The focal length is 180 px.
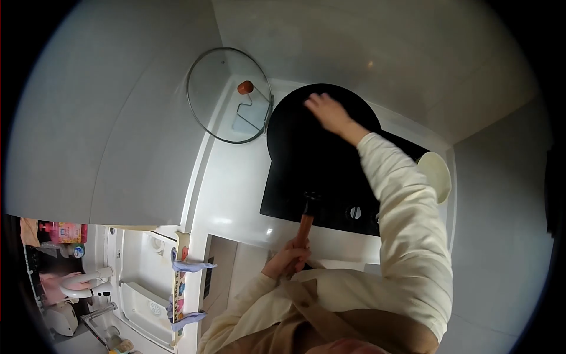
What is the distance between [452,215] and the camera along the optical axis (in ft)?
1.88

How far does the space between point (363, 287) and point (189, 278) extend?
559 mm

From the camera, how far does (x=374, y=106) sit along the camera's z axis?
0.58 m

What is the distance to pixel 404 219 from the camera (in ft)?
0.86

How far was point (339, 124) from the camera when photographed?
0.38m

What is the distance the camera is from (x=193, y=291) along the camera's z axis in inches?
20.09

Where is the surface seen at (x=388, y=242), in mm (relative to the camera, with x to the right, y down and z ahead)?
(191, 96, 278)

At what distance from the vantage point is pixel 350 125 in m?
0.38

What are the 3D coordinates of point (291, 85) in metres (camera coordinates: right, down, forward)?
(0.035, -0.410, 0.626)

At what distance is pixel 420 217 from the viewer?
0.23m

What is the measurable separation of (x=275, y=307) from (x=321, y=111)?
0.44m

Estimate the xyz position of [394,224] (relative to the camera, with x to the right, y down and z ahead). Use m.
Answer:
(0.201, 0.062, 0.278)

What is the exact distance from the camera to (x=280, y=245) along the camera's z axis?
0.54m

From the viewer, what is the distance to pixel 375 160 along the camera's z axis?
1.094ft

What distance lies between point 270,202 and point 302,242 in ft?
0.58
